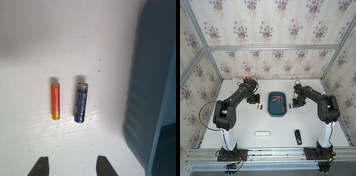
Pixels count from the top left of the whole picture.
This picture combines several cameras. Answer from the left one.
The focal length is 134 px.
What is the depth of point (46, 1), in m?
0.133
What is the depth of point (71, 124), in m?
0.183
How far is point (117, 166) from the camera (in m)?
0.234
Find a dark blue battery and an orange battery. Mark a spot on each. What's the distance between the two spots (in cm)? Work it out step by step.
Dark blue battery: pixel (81, 103), depth ~ 16.3 cm
Orange battery: pixel (55, 101), depth ~ 15.8 cm
Gap in the image plane ~ 3.0 cm
Depth gap = 16.3 - 15.8 = 0.5 cm
Straight-line distance = sqrt(gap in the image plane**2 + depth gap**2) = sqrt(3.0**2 + 0.5**2) = 3.0 cm
